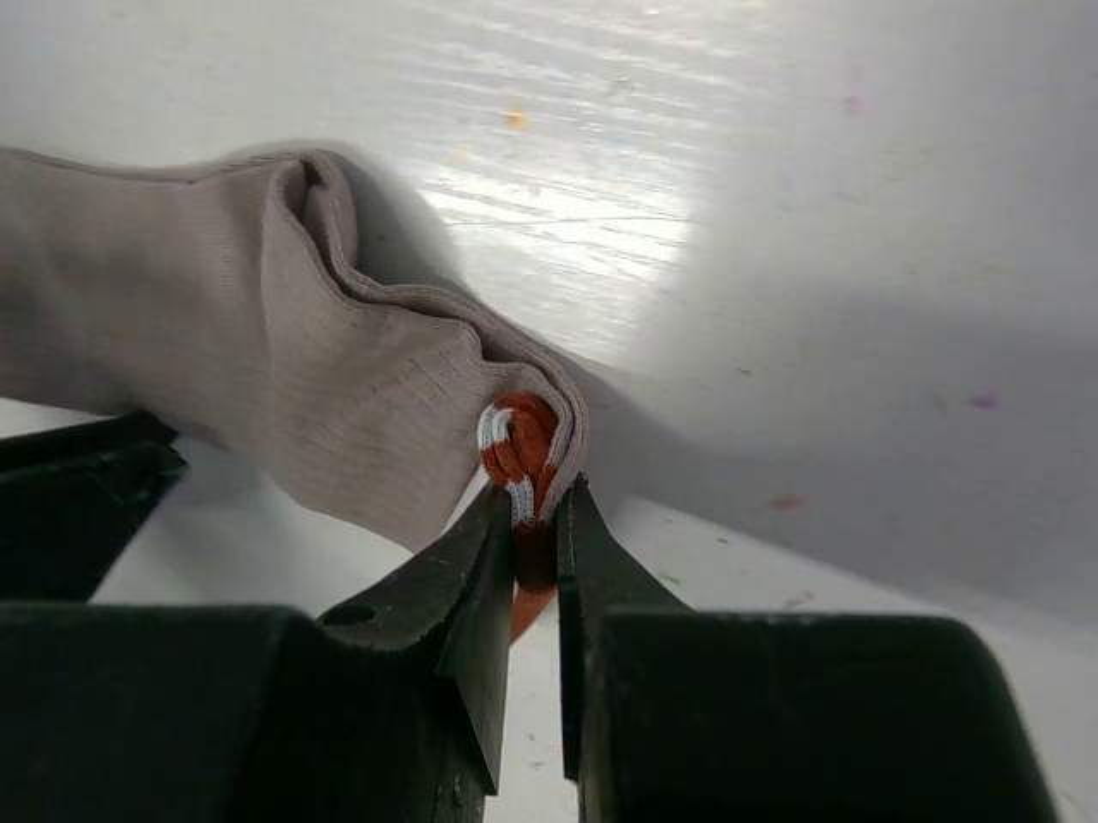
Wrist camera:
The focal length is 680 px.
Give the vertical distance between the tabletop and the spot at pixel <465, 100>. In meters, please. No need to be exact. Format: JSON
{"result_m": 0.00}

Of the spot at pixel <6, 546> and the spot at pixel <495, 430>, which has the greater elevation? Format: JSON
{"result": "spot at pixel <6, 546>"}

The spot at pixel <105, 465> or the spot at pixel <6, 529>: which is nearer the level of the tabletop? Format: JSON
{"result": "spot at pixel <105, 465>"}

